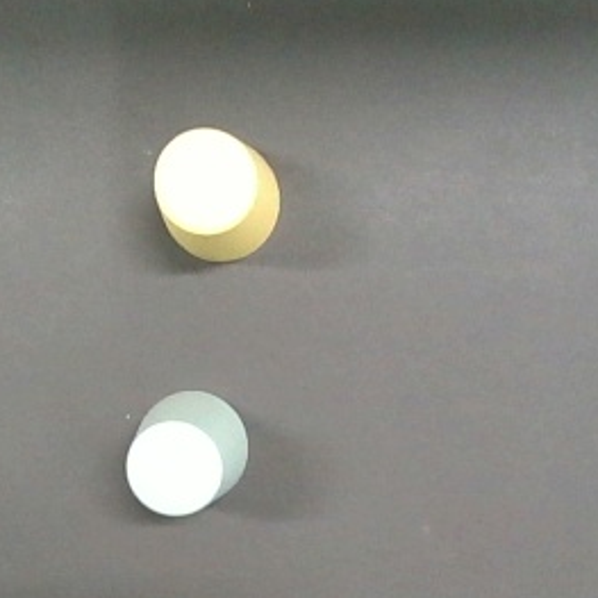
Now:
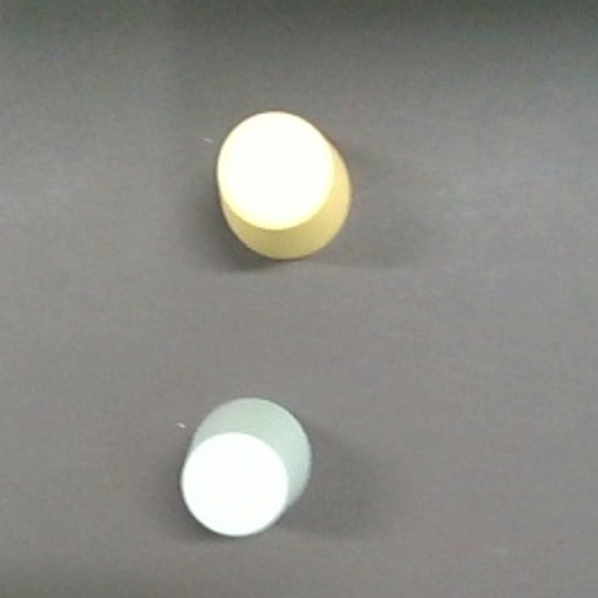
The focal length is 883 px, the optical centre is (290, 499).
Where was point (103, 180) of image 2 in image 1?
[51, 189]
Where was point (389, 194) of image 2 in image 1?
[316, 201]
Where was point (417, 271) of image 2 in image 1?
[342, 272]
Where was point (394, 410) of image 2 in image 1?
[324, 400]
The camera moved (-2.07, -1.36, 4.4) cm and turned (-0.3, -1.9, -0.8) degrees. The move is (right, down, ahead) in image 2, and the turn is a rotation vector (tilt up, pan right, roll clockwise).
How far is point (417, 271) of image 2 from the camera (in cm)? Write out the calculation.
Match in image 1: (342, 272)
Lens distortion: small
Without the rotation = (342, 272) rotated by (0.3, 1.9, 0.8) degrees = (375, 267)
Parallax in x = 375 - 417 = -42 px
Pixels from centre = 375 - 290 = 85 px
Depth = (focal length * move right - pixels from centre * move ahead) / parallax = (883 * (-2.07) - 85 * 4.4) / (-42) = (-1827.81 - 374) / (-42) = -2201.81 / (-42) = 52.4 cm
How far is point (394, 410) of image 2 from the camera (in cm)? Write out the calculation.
Match in image 1: (324, 400)
Lens distortion: small
Without the rotation = (324, 400) rotated by (0.3, 1.9, 0.8) degrees = (355, 396)
Parallax in x = 355 - 394 = -39 px
Pixels from centre = 355 - 290 = 65 px
Depth = (focal length * move right - pixels from centre * move ahead) / parallax = (883 * (-2.07) - 65 * 4.4) / (-39) = (-1827.81 - 286) / (-39) = -2113.81 / (-39) = 54.2 cm
